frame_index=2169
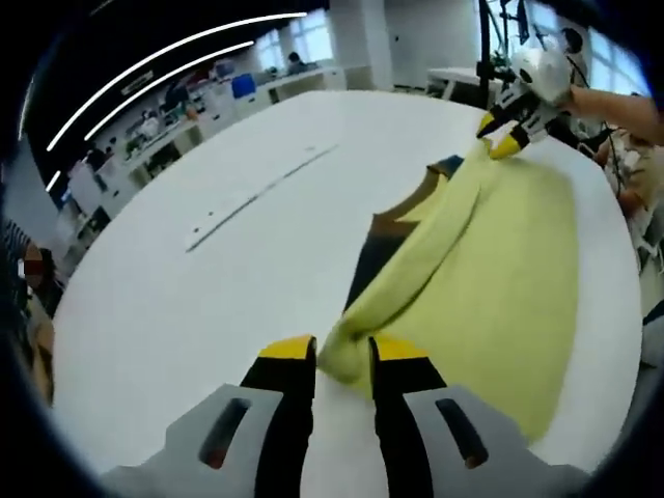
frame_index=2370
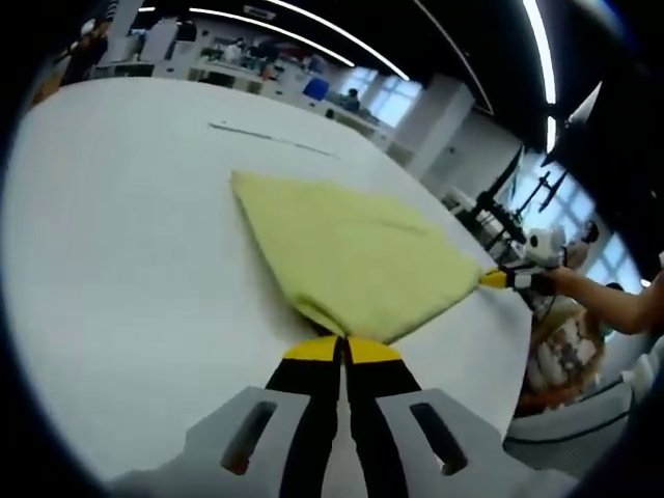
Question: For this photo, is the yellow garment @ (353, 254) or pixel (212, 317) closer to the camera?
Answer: pixel (212, 317)

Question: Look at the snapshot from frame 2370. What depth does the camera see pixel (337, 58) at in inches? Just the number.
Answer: 178.8

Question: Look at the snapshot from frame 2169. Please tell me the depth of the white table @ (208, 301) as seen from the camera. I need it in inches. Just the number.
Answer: 7.3

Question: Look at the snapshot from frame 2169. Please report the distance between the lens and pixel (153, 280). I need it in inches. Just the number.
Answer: 8.7

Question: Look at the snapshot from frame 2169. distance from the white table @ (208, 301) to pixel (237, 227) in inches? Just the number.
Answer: 4.0

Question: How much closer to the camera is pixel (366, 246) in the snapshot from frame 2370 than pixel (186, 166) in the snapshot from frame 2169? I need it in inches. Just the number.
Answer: 10.5

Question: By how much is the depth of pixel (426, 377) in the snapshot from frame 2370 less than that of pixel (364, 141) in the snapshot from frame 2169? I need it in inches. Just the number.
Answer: 7.9

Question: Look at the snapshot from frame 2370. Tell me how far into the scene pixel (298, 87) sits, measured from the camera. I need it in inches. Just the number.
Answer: 75.7

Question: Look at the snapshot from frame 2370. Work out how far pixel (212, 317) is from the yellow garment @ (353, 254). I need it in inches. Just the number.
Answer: 5.4

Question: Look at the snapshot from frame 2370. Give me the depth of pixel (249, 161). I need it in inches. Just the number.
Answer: 10.4

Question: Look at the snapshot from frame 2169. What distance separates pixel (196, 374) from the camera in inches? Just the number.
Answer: 5.4

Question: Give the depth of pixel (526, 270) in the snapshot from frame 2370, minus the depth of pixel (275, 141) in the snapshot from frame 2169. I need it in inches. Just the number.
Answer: -5.3

